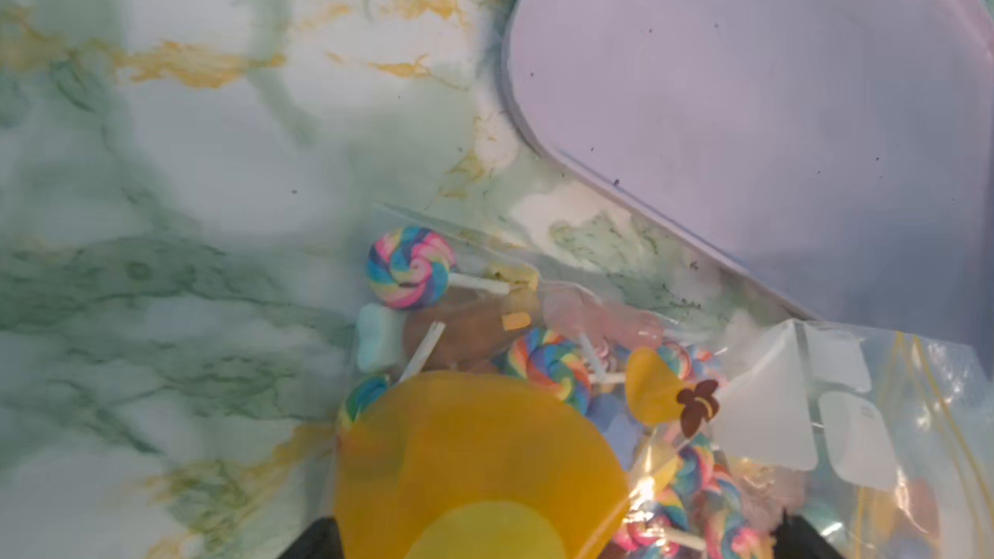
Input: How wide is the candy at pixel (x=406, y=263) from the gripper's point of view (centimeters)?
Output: 2.6 cm.
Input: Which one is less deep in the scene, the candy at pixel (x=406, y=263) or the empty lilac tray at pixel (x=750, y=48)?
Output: The candy.
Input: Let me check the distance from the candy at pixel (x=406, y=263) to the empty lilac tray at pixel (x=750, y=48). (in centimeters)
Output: 19.9 cm.
